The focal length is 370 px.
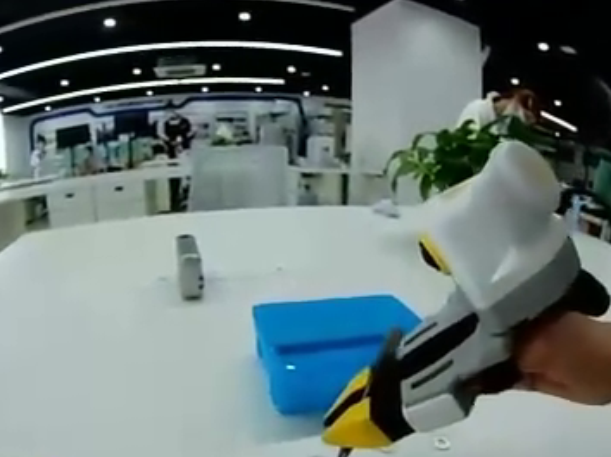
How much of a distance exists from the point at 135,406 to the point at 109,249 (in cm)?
54.3

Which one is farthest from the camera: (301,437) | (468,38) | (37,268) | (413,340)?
(468,38)

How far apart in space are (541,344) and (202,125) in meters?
5.46

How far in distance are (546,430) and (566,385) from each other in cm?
18.1

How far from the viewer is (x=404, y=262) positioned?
0.70 meters

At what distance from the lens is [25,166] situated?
4633mm

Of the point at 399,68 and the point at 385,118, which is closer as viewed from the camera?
the point at 399,68

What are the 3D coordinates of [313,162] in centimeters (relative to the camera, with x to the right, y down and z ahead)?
(8.3, -63.6, 349.7)

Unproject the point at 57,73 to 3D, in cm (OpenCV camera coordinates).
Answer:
(-359.0, -261.4, 428.9)

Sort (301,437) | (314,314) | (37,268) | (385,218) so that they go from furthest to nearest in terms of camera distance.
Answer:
(385,218) → (37,268) → (314,314) → (301,437)

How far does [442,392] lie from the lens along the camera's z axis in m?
0.16

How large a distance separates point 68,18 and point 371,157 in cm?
355.1

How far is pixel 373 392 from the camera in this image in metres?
0.20

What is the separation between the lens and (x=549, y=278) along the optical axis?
13.8 centimetres

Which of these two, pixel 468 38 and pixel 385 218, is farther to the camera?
pixel 468 38

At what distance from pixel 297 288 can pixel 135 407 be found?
32.2 centimetres

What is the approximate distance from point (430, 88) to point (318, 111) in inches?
103.94

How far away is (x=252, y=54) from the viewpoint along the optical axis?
16.475ft

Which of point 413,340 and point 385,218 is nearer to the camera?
point 413,340

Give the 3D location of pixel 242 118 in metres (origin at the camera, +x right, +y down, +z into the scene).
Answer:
(-0.882, -1.663, 5.197)

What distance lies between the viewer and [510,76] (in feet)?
11.49

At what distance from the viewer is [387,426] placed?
0.18 metres

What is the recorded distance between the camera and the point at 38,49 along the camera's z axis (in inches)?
127.51
